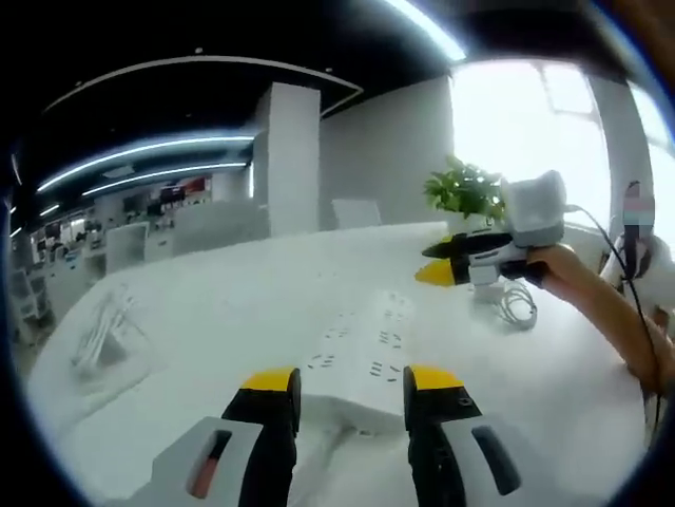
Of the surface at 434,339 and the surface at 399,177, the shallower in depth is the surface at 434,339.
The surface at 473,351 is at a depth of 8.0 in.
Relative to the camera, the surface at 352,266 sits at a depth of 18.4 in.
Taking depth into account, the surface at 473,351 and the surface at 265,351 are 8.7 in apart.
